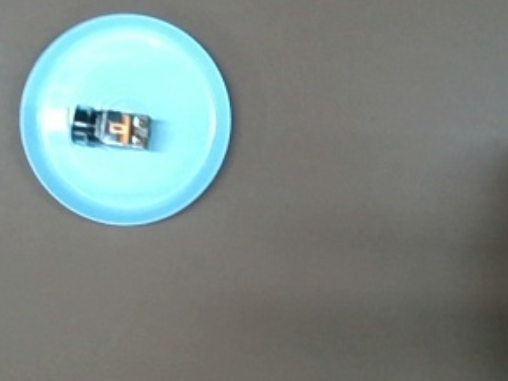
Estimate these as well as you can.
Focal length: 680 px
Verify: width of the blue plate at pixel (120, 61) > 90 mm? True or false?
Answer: True.
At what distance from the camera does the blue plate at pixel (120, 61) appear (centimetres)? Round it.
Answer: Approx. 61 cm.
